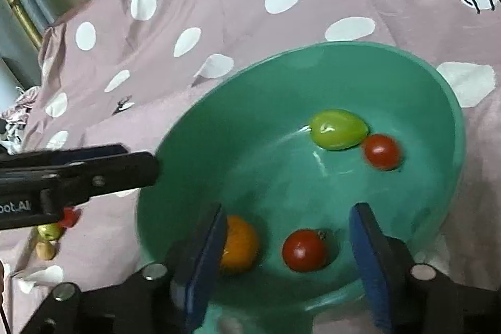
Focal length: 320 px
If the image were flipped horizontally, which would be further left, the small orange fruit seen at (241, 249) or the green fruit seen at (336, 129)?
the green fruit

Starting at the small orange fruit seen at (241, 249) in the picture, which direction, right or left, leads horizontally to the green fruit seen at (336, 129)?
right

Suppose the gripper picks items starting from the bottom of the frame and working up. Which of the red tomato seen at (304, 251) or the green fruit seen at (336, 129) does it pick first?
the red tomato

